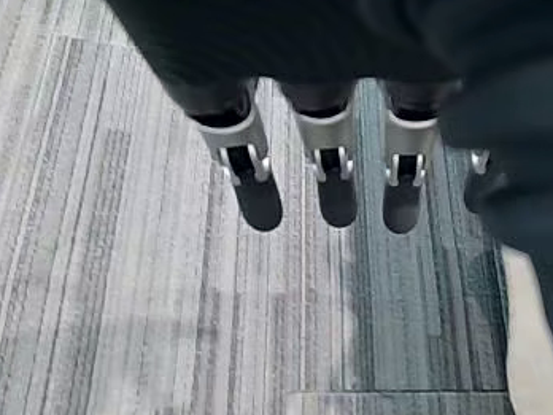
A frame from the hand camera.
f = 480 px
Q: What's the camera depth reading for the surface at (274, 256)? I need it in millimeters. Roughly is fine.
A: 564 millimetres
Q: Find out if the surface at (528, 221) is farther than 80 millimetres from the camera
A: no
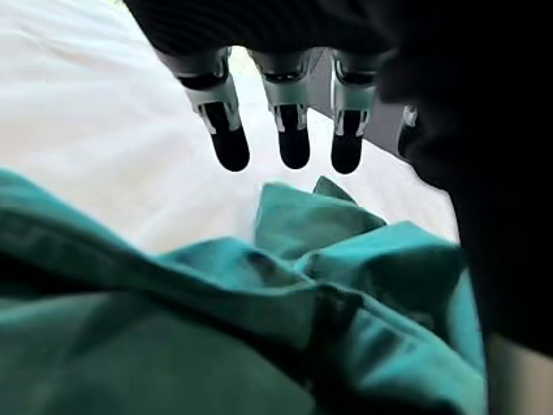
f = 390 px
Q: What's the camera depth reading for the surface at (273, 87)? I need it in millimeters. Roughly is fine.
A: 171 millimetres
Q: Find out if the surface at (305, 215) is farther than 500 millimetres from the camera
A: no
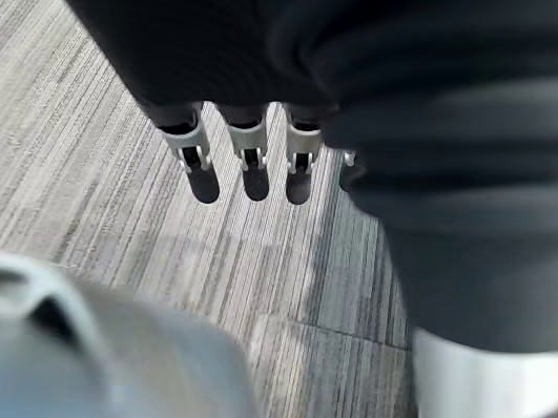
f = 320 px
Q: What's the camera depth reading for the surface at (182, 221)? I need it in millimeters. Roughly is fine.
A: 514 millimetres
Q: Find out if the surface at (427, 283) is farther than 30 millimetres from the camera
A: yes
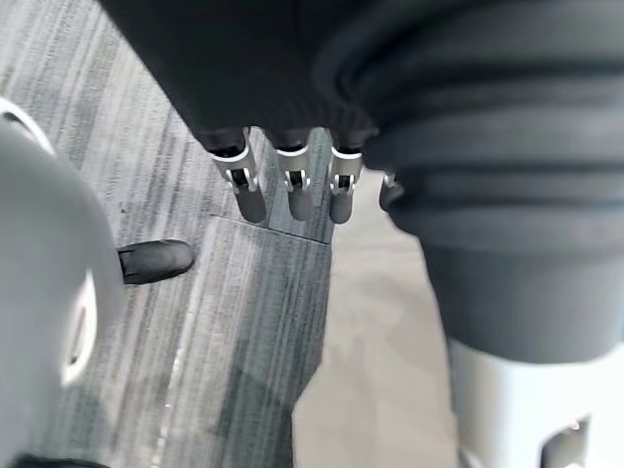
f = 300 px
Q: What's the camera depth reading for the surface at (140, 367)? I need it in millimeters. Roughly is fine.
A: 488 millimetres
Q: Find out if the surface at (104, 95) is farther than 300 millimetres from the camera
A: yes
